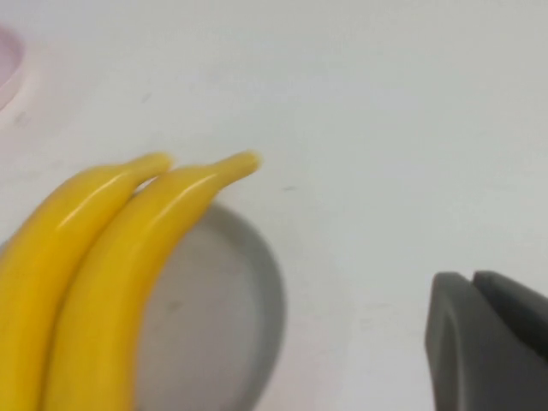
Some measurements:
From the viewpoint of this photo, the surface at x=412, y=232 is 13.3 inches away.
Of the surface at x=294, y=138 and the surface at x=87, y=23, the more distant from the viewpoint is the surface at x=87, y=23.
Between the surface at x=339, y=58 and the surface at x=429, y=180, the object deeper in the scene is the surface at x=339, y=58.
